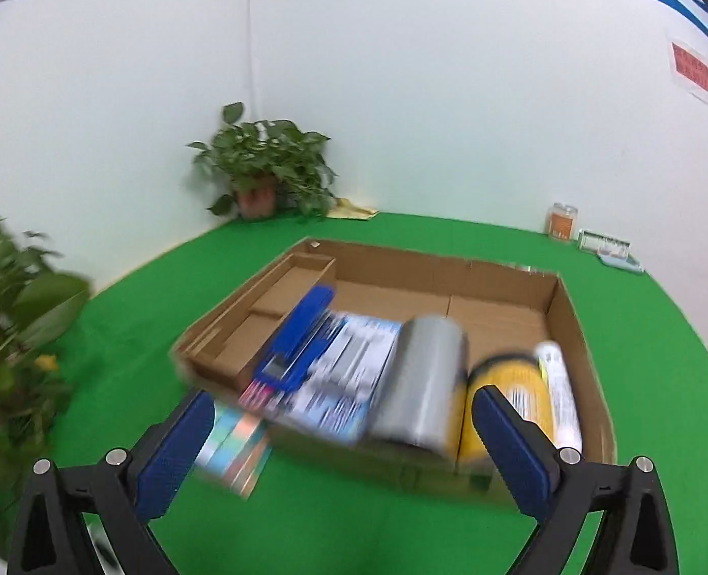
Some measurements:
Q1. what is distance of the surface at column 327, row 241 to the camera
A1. 52.9 cm

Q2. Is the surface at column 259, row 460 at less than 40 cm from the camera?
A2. yes

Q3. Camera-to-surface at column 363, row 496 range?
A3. 22.2 cm

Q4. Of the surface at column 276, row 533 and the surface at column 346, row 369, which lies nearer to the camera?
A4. the surface at column 276, row 533

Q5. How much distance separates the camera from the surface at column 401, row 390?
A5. 25.5 cm

